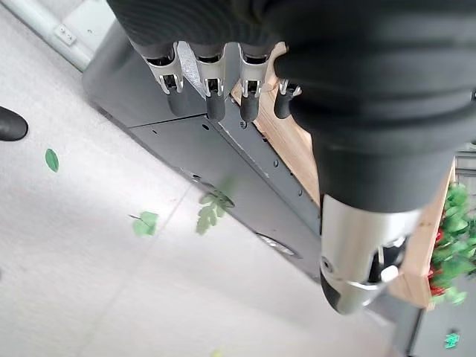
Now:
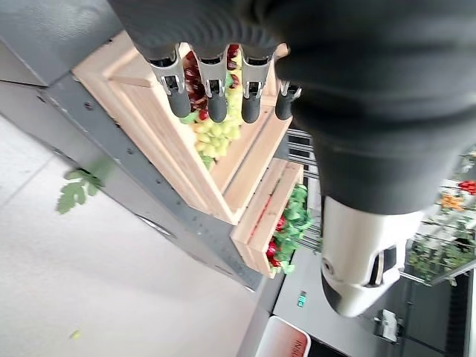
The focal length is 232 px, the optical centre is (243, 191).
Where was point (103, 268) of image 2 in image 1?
[232, 286]
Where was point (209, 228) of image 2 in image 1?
hidden
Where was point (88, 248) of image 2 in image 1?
[220, 267]
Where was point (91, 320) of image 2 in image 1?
[225, 339]
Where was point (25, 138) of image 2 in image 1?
[173, 172]
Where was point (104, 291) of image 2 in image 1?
[234, 310]
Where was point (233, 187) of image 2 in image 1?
hidden
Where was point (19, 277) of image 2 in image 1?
[172, 293]
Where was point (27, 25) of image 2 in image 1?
hidden
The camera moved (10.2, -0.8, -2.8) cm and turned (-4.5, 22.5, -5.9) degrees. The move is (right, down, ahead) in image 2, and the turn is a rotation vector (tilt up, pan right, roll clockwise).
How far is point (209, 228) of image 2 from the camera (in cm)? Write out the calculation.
Same point in image 1: hidden, so can't triangulate
Estimated depth ≈ 67.8 cm
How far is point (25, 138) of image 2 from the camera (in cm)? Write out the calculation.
Same point in image 1: (173, 172)
Lens distortion: small
Without the rotation = (173, 172) rotated by (4.5, -22.5, 5.9) degrees = (56, 132)
Parallax in x = 56 - 25 = 31 px
Pixels from centre = 56 - 243 = -187 px
Depth = (focal length * move right - pixels from centre * move ahead) / parallax = (232 * 10.2 - (-187) * (-2.8)) / 31 = (2366.4 - 523.6) / 31 = 1842.8 / 31 = 59.4 cm
